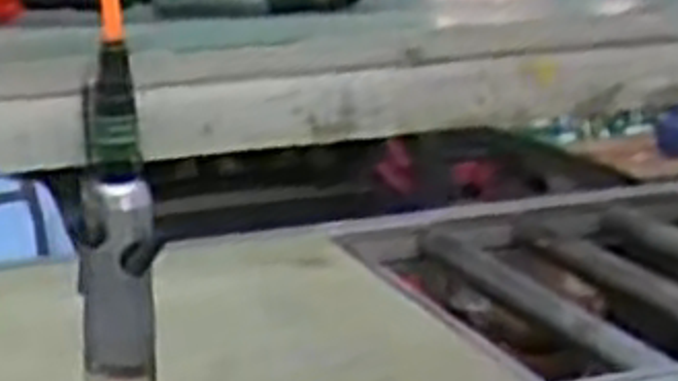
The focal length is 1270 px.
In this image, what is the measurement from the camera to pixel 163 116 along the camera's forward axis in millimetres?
695

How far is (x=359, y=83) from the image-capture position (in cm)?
74.6

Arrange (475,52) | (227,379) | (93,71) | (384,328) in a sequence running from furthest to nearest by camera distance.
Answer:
(384,328) → (227,379) → (475,52) → (93,71)

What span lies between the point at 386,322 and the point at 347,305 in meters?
0.045

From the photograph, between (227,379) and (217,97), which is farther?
(227,379)

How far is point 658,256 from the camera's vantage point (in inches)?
76.37

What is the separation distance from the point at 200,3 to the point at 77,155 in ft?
0.726

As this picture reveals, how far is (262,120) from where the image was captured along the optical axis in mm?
723

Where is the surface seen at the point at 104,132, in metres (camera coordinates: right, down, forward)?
(-0.125, -0.031, 0.674)

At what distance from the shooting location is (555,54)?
0.780 m

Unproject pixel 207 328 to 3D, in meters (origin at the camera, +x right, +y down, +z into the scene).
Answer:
(-0.129, 0.135, 1.234)

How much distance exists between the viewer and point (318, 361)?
1268mm

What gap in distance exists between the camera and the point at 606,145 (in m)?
2.305

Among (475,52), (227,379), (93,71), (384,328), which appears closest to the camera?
(93,71)

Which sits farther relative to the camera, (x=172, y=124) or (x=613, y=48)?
(x=613, y=48)

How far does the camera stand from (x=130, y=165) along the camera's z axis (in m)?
0.679

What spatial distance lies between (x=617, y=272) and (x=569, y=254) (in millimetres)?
85

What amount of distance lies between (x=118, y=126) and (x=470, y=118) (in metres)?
0.225

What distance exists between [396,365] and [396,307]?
86 mm

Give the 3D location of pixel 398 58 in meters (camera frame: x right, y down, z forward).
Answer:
(0.034, -0.076, 0.746)

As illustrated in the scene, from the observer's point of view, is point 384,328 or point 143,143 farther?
point 384,328

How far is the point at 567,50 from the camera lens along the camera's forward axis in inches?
30.66

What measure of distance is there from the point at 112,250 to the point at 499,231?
1.325 meters
